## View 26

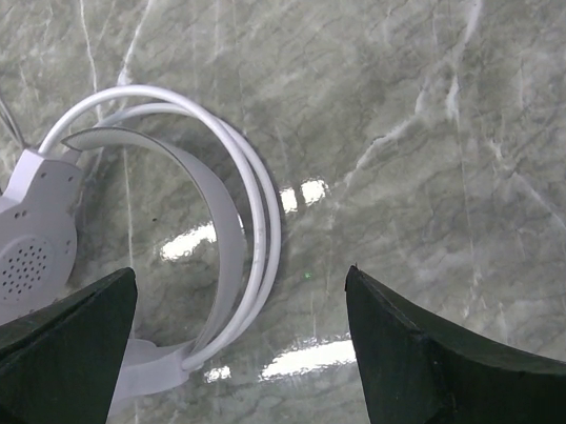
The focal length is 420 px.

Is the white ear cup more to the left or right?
left
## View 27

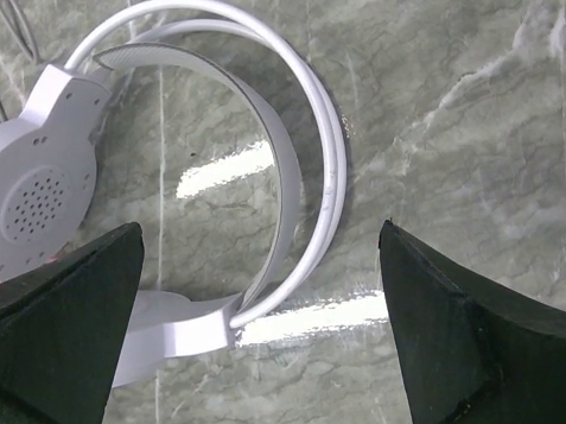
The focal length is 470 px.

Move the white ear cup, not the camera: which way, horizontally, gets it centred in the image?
right
